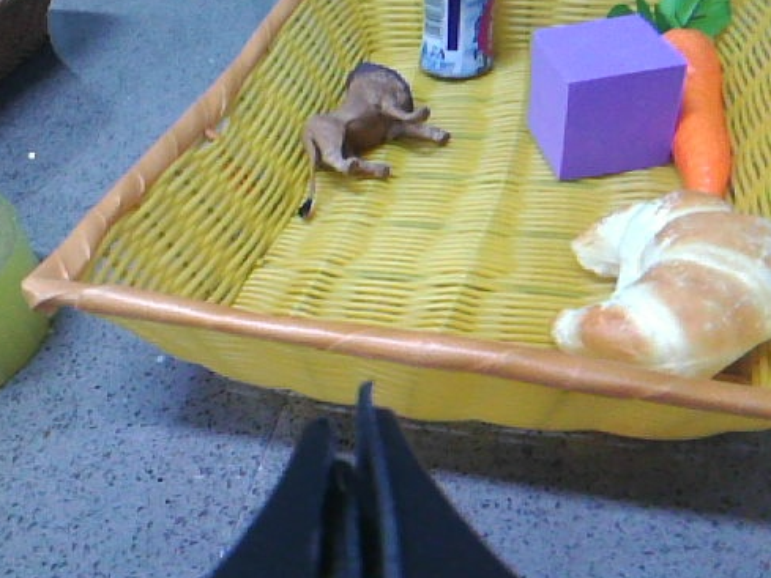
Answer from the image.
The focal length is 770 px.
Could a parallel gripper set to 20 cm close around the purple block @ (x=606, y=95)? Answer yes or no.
Yes.
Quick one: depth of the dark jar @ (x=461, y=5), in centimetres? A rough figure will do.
47 cm.
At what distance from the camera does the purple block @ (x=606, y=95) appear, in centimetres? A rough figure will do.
38 cm.
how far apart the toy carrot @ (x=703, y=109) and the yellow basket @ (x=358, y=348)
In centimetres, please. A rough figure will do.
27 cm.
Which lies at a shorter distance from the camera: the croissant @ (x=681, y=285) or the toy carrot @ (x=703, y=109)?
The croissant.
